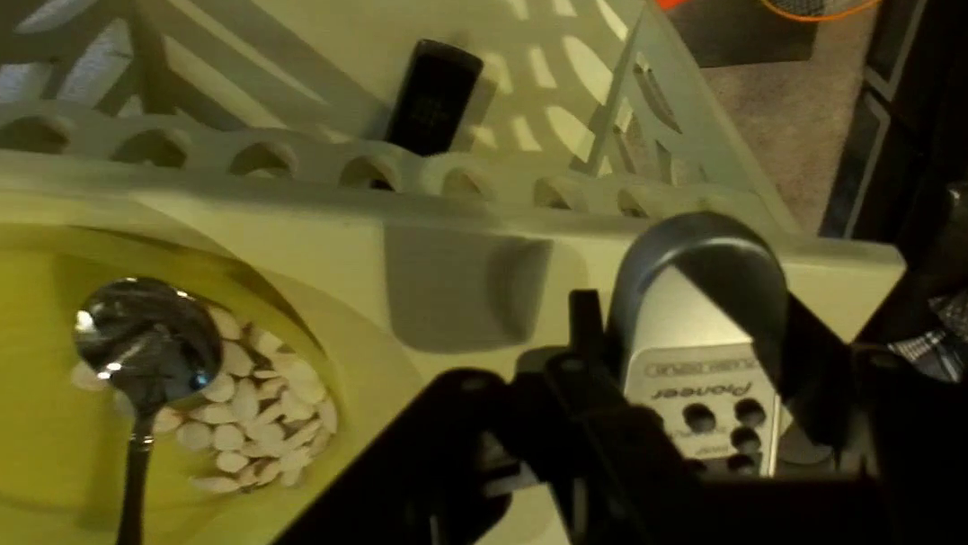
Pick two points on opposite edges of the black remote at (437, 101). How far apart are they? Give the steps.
True size ≈ 5.2 cm
Edge pixels: (402, 87), (464, 112)
Size in the image = √((464 − 402)² + (112 − 87)²) = 67 px
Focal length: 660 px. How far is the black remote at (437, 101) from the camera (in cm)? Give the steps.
Depth = focal length × true size / size in the image = 660 × 5.2 / 67 = 51.2 cm
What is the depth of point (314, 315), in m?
0.236
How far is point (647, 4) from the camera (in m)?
0.525
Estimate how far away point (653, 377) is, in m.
0.148
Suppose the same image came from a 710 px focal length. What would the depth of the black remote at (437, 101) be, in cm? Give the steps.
Depth = focal length × true size / size in the image = 710 × 5.2 / 67 = 55.1 cm
